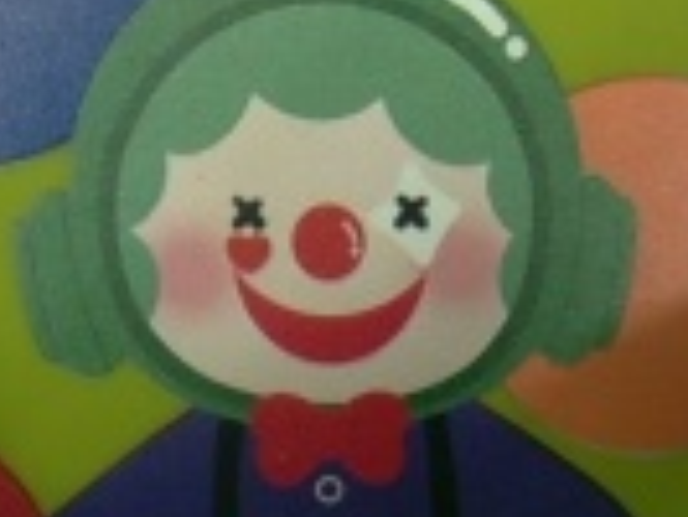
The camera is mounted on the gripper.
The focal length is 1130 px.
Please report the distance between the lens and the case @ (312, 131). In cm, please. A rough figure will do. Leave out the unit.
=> 8
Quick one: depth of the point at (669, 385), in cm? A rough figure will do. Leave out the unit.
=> 9
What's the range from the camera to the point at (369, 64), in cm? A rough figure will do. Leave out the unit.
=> 8
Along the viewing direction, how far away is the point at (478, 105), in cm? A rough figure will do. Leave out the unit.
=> 8
